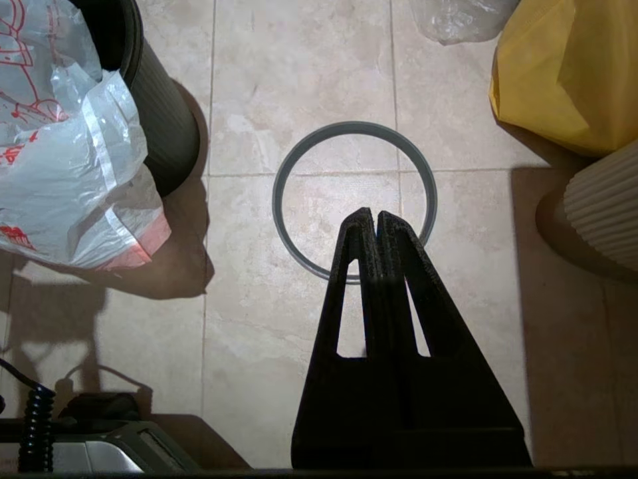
- extra camera distance pixel (283, 449) compared to pixel (14, 80) (cm): 10.1
- closer to viewer pixel (199, 348) vs pixel (117, 434): pixel (117, 434)
- camera-to-pixel (458, 98) distance (cm): 67.6
- pixel (181, 344) z distance from camera (cm): 64.6
- estimated 3D distance, pixel (14, 80) to pixel (283, 449) (cm): 58.1
- pixel (492, 311) distance to camera (cm): 62.6
- distance pixel (199, 348) to pixel (458, 98) (cm): 56.2
